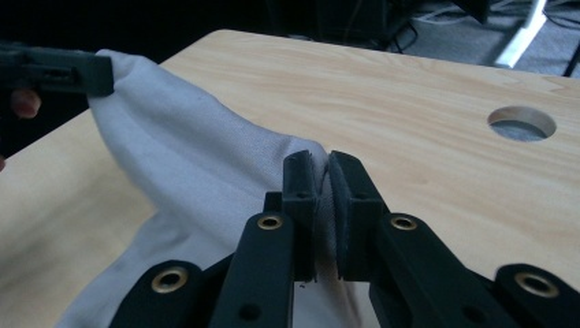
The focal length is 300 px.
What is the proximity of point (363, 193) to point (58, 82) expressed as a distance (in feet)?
0.654

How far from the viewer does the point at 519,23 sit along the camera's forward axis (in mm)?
1500

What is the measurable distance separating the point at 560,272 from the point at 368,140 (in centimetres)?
17.1

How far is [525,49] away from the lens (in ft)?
4.396

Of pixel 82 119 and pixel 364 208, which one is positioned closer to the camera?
pixel 364 208

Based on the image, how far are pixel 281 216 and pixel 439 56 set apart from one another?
65.59 inches

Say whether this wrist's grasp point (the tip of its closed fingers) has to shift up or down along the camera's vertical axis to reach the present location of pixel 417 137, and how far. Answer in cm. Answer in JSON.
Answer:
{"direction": "up", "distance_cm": 3.2}

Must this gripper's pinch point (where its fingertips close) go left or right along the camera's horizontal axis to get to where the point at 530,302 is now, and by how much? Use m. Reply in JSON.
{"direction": "right", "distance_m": 0.034}

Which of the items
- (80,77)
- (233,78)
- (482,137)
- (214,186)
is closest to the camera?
(214,186)

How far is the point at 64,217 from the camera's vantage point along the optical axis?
0.319 metres

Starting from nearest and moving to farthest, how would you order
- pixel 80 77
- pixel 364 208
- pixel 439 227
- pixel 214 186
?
pixel 364 208 < pixel 214 186 < pixel 80 77 < pixel 439 227

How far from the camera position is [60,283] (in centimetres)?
25.9

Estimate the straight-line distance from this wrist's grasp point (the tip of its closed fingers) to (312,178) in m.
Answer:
0.025

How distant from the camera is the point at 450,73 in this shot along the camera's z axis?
34.4 cm

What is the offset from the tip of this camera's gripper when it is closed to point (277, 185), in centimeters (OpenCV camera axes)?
(-1.4, 0.2, 1.2)

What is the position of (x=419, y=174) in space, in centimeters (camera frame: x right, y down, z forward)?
(11.2, 0.9, 25.5)

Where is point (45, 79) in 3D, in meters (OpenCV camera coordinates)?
(-0.146, -0.050, 0.177)

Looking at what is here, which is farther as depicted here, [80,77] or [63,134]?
[63,134]

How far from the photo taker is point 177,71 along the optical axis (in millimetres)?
521

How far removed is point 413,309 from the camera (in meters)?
0.055

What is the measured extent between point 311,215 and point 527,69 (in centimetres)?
160.0

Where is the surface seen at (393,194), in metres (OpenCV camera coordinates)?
(0.086, 0.026, 0.247)

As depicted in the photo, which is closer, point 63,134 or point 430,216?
point 430,216

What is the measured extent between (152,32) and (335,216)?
34.78 inches

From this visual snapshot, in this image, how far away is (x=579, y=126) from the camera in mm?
253

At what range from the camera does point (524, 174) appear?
0.764 ft

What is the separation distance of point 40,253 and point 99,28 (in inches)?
24.10
